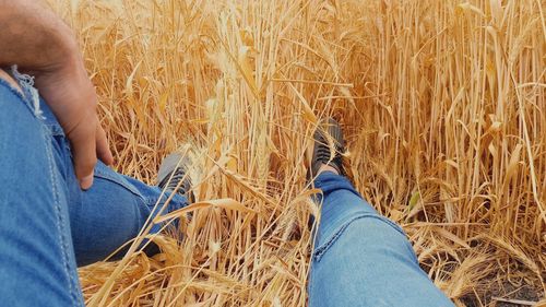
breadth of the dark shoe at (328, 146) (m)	0.111
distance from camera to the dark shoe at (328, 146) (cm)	278.9
